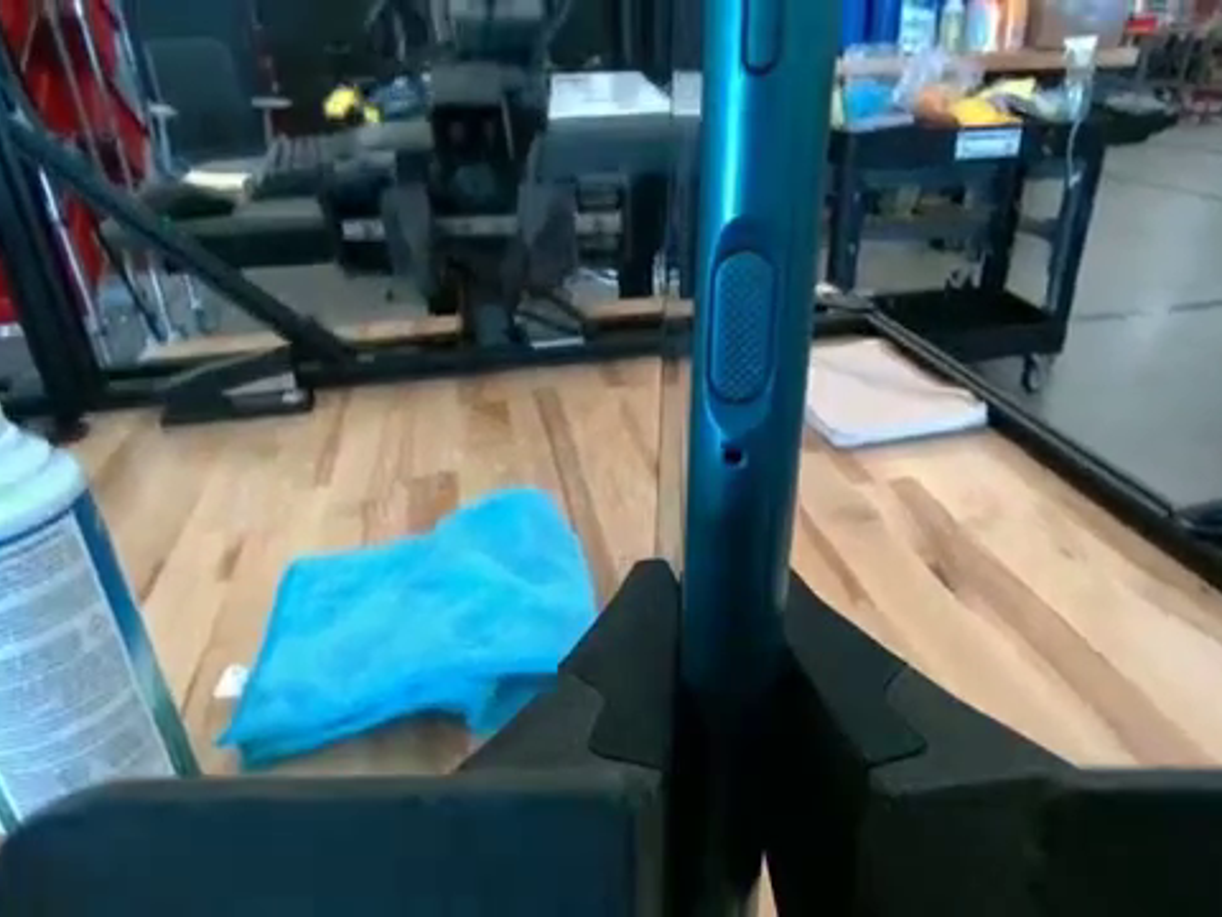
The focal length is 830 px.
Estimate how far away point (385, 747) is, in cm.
37.1
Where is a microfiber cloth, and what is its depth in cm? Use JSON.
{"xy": [431, 622], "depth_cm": 41.3}
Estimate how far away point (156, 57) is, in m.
3.276
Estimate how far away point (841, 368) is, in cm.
75.9
